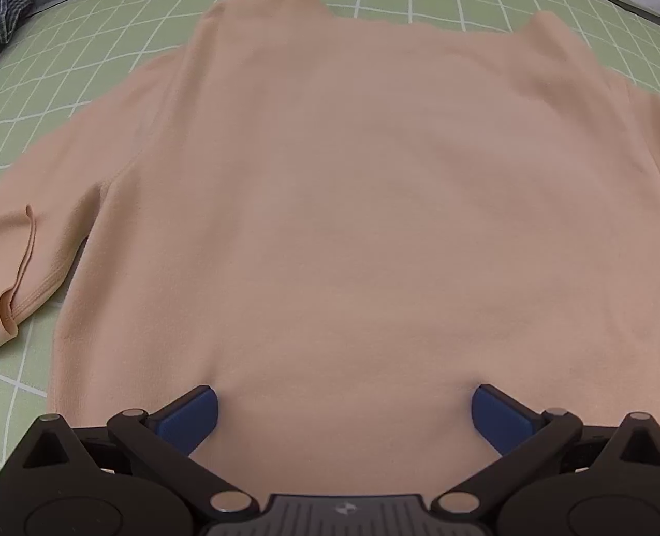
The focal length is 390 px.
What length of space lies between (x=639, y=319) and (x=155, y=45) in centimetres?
35.1

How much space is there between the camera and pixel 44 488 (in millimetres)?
50

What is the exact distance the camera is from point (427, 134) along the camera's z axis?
18.6 centimetres

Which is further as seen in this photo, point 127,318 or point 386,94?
point 386,94

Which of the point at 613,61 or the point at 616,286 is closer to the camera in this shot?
the point at 616,286

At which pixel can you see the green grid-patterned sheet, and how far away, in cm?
(86, 51), 24.1 cm

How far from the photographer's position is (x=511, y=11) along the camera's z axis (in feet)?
0.78

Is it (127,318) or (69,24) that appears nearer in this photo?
(127,318)

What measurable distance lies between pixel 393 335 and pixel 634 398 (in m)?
0.12

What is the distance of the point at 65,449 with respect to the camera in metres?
0.07

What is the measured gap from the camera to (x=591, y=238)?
16.2 cm

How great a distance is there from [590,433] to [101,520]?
0.363 ft

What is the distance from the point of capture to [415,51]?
21.2cm

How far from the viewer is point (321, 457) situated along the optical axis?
0.442ft

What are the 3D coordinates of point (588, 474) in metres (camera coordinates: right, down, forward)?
(0.051, 0.040, 0.056)

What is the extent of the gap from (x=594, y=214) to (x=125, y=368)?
0.24 metres

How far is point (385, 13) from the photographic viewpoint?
9.04 inches

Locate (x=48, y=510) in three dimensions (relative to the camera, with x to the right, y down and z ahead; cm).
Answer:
(-5.1, 4.1, 4.5)
